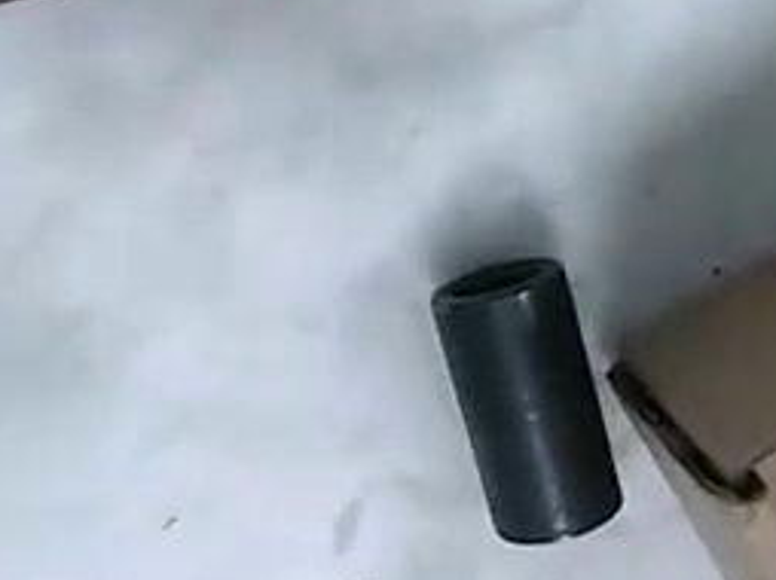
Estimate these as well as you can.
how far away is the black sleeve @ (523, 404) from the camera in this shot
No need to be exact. 17 cm
